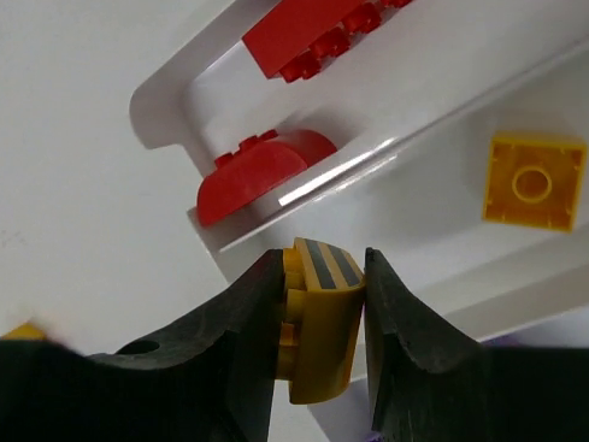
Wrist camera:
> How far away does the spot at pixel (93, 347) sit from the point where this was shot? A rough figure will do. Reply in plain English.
35 centimetres, roughly.
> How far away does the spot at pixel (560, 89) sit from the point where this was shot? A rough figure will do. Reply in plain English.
16 centimetres, roughly.
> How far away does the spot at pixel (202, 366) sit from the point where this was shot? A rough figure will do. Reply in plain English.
7 centimetres, roughly.
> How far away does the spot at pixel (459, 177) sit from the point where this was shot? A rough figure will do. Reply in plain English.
19 centimetres, roughly.
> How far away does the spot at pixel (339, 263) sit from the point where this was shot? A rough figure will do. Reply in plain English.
15 centimetres, roughly.
